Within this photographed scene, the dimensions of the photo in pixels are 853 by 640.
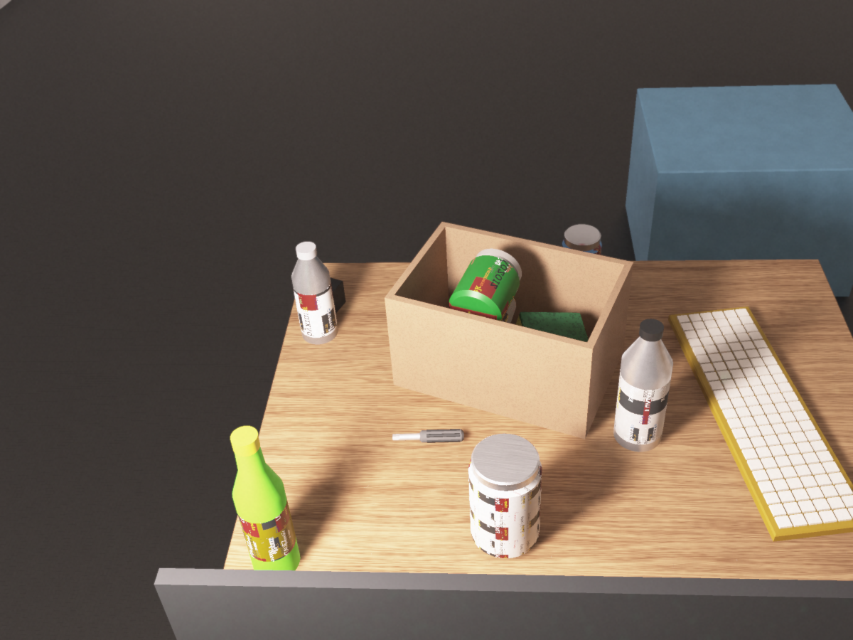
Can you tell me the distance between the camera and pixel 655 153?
2485 mm

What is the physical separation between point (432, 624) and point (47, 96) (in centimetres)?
354.5

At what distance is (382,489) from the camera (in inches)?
49.78

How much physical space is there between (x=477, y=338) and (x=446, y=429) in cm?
14.1

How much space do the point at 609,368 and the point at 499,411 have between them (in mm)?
174

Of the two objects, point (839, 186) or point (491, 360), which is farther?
point (839, 186)

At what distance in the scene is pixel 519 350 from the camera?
4.140ft

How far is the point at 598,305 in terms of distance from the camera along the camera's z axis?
140.4 cm

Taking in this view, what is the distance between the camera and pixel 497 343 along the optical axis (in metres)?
1.271

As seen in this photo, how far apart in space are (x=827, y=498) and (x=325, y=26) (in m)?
3.619

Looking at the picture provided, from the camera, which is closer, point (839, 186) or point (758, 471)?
point (758, 471)

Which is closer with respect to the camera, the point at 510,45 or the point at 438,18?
the point at 510,45

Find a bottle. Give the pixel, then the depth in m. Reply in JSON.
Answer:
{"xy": [313, 296], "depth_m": 1.437}

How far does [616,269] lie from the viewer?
135.0cm

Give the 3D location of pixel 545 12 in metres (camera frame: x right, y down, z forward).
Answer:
(0.547, -1.412, 4.296)

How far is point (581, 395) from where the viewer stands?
1265mm

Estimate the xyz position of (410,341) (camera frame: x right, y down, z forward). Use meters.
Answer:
(-0.023, 0.031, 1.343)

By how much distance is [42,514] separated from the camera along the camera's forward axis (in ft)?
7.202
